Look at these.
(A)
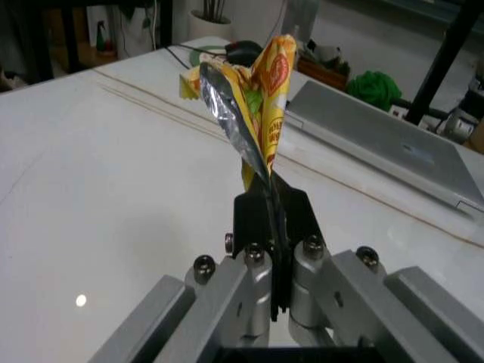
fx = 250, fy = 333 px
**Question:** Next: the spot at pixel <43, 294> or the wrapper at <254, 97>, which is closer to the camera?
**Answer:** wrapper at <254, 97>

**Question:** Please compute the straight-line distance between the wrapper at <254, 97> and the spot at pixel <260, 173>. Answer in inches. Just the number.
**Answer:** 1.5

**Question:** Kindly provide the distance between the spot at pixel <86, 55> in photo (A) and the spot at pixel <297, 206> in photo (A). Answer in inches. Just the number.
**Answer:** 108.2

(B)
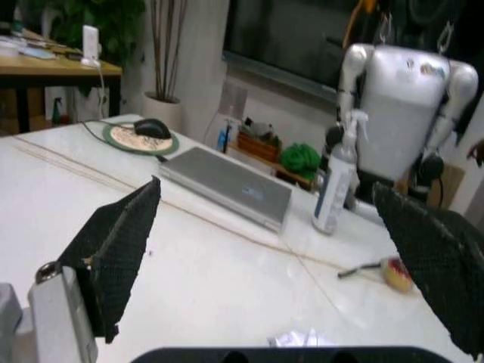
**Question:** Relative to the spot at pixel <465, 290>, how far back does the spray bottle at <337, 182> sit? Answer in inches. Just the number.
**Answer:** 18.2

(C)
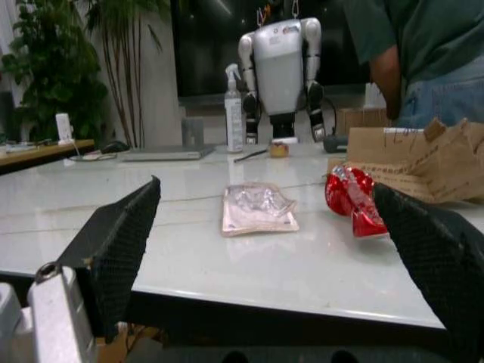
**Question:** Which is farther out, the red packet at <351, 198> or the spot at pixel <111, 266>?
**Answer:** red packet at <351, 198>

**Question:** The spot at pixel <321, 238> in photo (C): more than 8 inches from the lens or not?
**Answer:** Yes

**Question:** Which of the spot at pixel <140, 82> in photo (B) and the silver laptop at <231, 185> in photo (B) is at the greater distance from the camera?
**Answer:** spot at pixel <140, 82> in photo (B)

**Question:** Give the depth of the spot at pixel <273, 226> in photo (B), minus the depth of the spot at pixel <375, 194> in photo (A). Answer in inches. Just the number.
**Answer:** 7.2

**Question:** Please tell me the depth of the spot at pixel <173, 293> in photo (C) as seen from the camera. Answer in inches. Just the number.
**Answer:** 9.8

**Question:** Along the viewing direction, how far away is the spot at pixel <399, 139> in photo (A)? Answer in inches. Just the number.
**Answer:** 16.9

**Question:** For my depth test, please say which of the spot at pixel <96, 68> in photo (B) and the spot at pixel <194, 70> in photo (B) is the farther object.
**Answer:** spot at pixel <194, 70> in photo (B)

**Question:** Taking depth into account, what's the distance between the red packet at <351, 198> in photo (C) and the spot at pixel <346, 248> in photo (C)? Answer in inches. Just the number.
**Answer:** 1.9

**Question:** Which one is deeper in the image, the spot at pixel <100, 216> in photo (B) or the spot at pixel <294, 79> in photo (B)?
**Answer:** spot at pixel <294, 79> in photo (B)

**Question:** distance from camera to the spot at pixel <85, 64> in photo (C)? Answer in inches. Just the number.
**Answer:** 100.5

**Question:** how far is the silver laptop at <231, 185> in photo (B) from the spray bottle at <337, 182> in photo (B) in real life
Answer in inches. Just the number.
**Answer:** 9.5

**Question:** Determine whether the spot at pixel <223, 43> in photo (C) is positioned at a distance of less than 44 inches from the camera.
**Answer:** No

